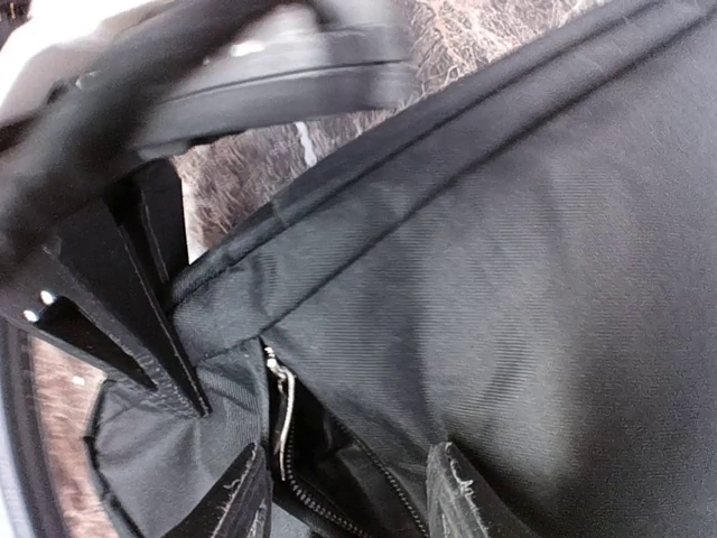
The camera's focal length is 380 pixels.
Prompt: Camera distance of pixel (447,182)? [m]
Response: approximately 0.102 m

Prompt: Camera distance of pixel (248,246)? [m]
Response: approximately 0.101 m

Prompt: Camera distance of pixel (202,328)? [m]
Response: approximately 0.103 m

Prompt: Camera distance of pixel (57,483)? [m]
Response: approximately 0.185 m

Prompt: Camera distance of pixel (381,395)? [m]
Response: approximately 0.099 m

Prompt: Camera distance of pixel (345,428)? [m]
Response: approximately 0.104 m

